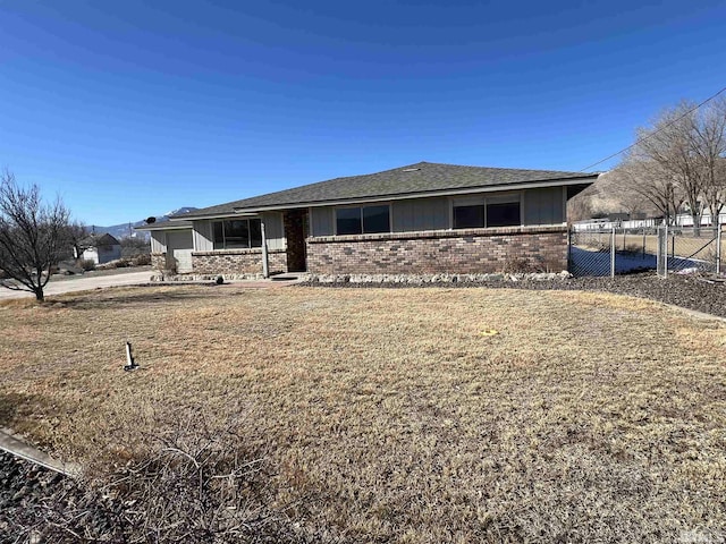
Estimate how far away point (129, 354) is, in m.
4.984
